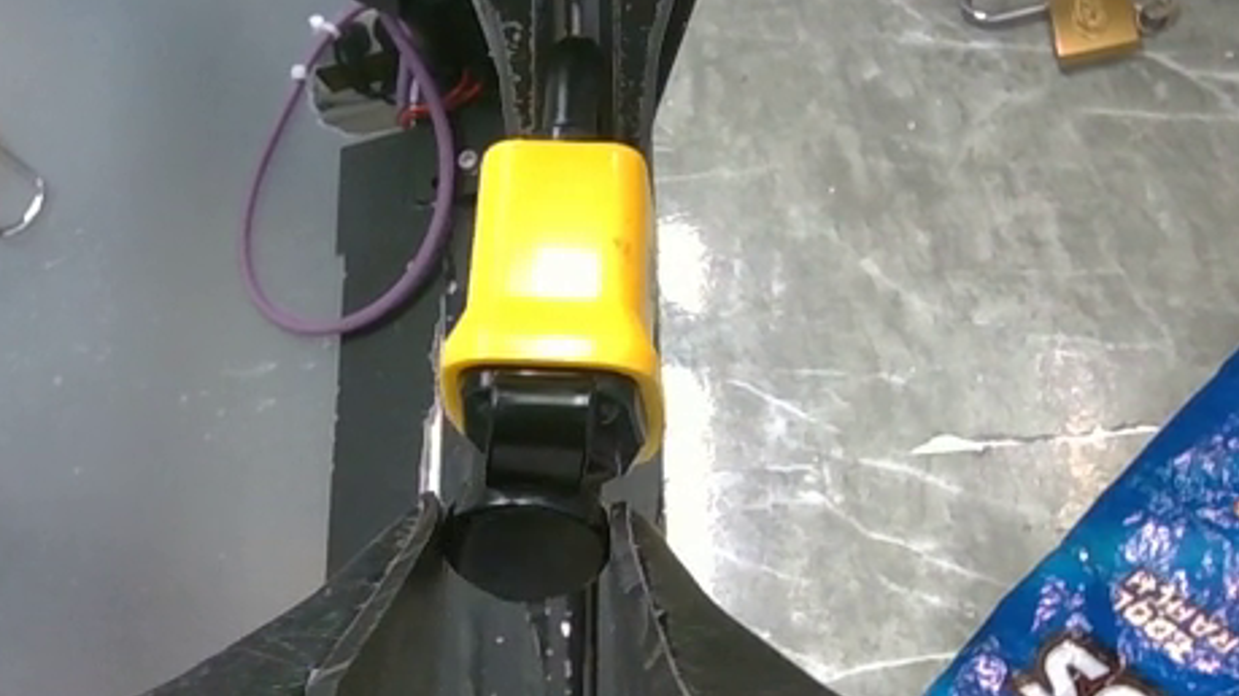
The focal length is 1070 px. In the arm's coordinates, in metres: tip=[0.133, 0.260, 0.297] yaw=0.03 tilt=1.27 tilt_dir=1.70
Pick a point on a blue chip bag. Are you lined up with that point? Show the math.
Blue chip bag: at (1229, 578)
Going straight down, the gripper lands at: (524, 535)
Error right in the picture ~ 0.145 m
Error up in the picture ~ 0.036 m (measured parallel to the ground, though from here the point appears below the landing spot)
Picture right, in the arm's axes = (cos(yaw), sin(yaw)) = (cos(0.03), sin(0.03)) = (1.000, 0.030)
Picture up, in the arm's axes = (-sin(yaw), cos(yaw)) = (-0.030, 1.000)
Move = error right * picture right + error up * picture up = 0.145 * (1.000, 0.030) + 0.036 * (-0.030, 1.000) = (0.144, 0.040) m
Target = tip + move = (0.133, 0.260) + (0.144, 0.040) = (0.277, 0.300) m
Distance to move = sqrt(0.144**2 + 0.040**2) = 0.149 m
Lined up (within 0.02 m)? 0.149 >= 0.02, so no
